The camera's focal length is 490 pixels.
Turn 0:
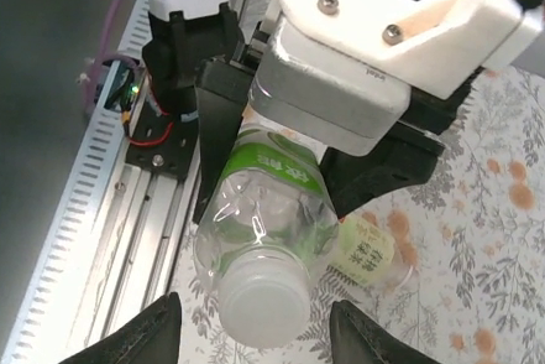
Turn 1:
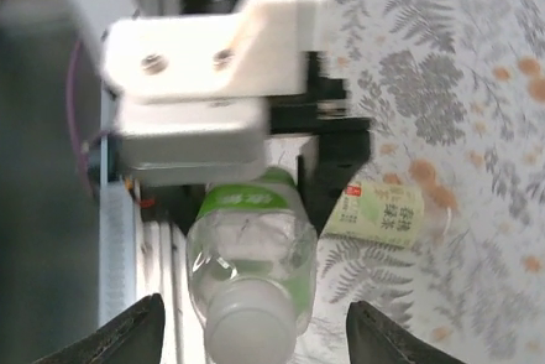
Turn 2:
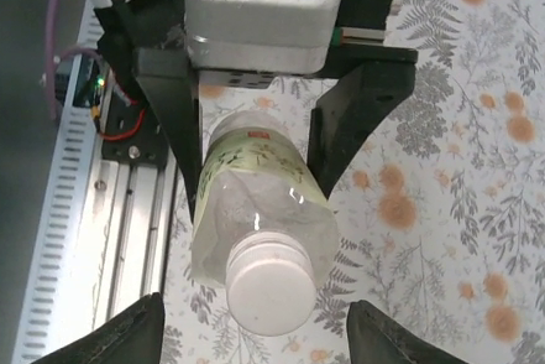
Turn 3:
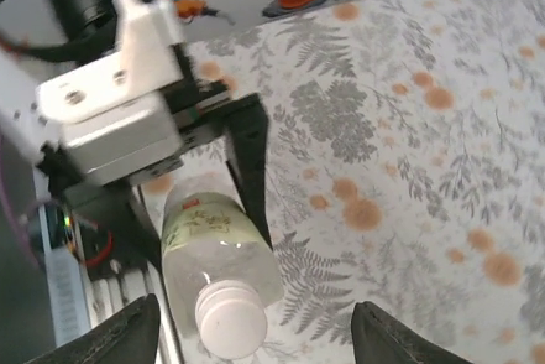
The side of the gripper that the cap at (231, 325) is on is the left.
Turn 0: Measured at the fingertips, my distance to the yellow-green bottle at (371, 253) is 0.385 meters.
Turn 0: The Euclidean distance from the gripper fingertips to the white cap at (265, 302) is 0.020 meters.
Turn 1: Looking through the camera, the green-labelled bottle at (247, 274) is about 0.188 meters away.
